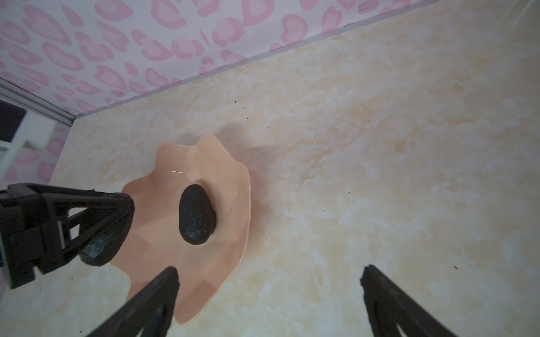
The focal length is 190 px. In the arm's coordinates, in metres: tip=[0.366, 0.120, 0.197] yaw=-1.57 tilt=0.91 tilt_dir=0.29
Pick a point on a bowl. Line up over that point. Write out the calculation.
Bowl: at (154, 248)
Going straight down, the gripper lands at: (313, 260)
Error right in the picture ≈ -0.258 m
Error up in the picture ≈ 0.015 m
Picture right, in the arm's axes = (cos(yaw), sin(yaw)) = (cos(-1.57), sin(-1.57)) = (0.001, -1.000)
Picture up, in the arm's axes = (-sin(yaw), cos(yaw)) = (1.000, 0.001)
Move = error right × picture right + error up × picture up = -0.258 × (0.001, -1.000) + 0.015 × (1.000, 0.001) = (0.015, 0.258) m
New position = tip + move = (0.366, 0.120) + (0.015, 0.258) = (0.381, 0.378) m
Length of the move = √(0.015² + 0.258²) = 0.258 m
Already lined up (within 0.02 m)? 0.258 ≥ 0.02, so no
